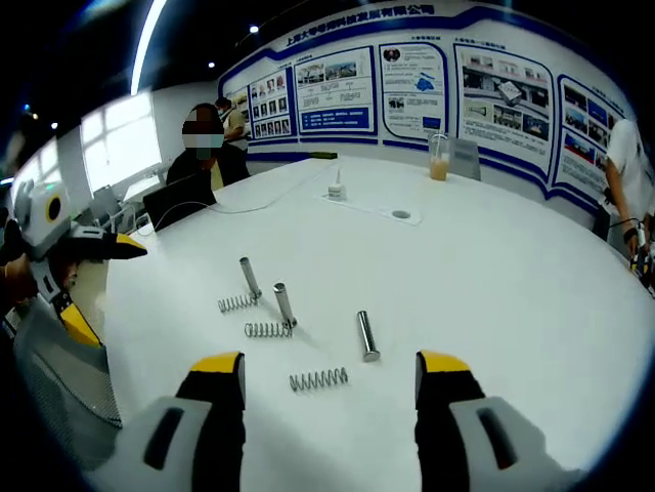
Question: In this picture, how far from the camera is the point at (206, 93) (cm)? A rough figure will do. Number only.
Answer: 312

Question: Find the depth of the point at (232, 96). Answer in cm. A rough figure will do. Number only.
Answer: 307

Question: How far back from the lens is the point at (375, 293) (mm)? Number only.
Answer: 266

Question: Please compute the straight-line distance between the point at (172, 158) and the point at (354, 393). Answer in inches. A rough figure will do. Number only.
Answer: 196

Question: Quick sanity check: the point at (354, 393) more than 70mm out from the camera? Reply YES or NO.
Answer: YES

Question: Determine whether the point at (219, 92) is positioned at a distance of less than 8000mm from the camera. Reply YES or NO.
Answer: YES

